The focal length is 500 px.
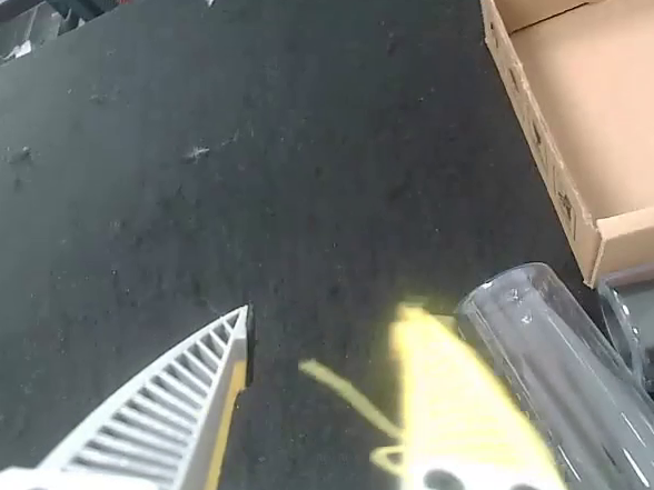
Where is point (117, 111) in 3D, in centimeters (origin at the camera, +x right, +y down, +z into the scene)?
(-18.1, -11.5, 42.9)

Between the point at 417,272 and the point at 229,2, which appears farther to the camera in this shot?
the point at 229,2

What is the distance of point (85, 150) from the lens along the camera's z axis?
42.4 centimetres

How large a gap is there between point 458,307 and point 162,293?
0.586ft

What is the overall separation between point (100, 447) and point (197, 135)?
31.3 centimetres

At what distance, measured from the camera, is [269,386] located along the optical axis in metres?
0.252

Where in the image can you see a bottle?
(555,357)

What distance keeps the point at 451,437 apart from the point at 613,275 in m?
0.142

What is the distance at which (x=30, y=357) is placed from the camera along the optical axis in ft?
1.100

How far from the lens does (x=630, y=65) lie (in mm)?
250

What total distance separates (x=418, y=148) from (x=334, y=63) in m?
0.101

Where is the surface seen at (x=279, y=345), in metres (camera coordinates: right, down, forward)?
(-0.024, 0.052, 0.259)

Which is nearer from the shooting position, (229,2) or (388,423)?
(388,423)

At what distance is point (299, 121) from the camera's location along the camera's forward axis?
0.327 m

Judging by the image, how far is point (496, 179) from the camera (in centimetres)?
25.2

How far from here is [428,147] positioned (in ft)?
0.909

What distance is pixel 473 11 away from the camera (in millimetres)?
307

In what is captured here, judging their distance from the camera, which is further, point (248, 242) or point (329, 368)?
point (248, 242)
